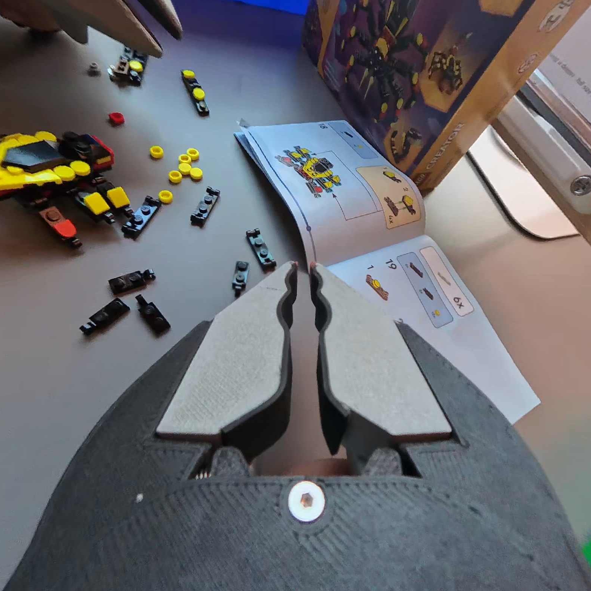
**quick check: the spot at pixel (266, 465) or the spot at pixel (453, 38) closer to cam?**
the spot at pixel (266, 465)

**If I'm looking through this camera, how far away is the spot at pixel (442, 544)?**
about 0.04 m

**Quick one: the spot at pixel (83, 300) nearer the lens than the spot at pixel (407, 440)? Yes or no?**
no

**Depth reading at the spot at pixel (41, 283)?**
about 0.16 m

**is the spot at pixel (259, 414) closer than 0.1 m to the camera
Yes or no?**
yes

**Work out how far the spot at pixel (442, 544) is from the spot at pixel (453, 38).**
about 0.23 m

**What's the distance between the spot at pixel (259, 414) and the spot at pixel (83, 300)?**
about 0.13 m

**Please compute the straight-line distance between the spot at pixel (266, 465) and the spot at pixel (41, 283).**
about 0.14 m

